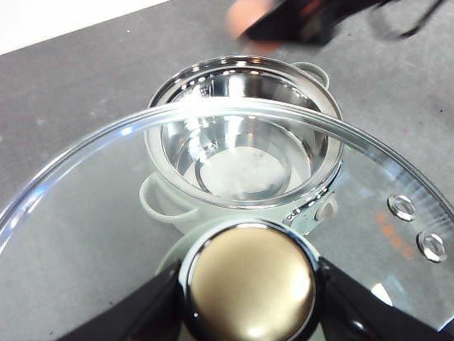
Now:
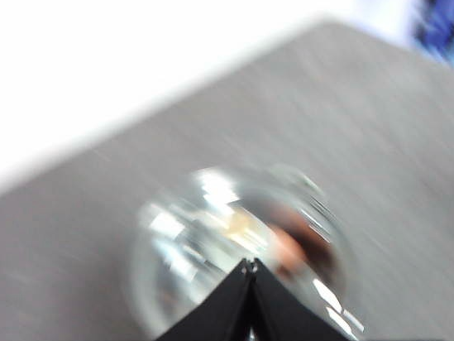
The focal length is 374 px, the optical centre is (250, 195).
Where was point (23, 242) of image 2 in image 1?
[51, 101]
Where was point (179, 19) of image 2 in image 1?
out of view
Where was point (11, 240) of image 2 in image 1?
[41, 99]
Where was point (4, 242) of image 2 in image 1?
[34, 99]
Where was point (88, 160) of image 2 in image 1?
[117, 39]
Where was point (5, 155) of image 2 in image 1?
[40, 20]
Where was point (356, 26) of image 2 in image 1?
out of view
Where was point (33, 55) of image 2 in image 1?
out of view
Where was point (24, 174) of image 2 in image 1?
[55, 43]
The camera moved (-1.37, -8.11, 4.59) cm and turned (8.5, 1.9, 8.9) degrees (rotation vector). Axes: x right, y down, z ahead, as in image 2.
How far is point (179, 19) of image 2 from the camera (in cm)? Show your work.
Same point in image 1: out of view, so can't triangulate
Depth by eye ~ 76.7 cm
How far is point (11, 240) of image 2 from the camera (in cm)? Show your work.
Same point in image 1: (41, 99)
Lens distortion: small
With the camera's turn undone = (41, 99) rotated by (-8.5, -1.9, -8.9) degrees = (21, 189)
Parallax in y = 189 - 240 = -51 px
Pixels from centre = 189 - 195 = -6 px
Depth = (focal length * move down - pixels from centre * move ahead) / parallax = (374 * (-8.11) - (-6) * 4.59) / (-51) = (-3033.14 - (-27.54)) / (-51) = -3005.6 / (-51) = 58.9 cm
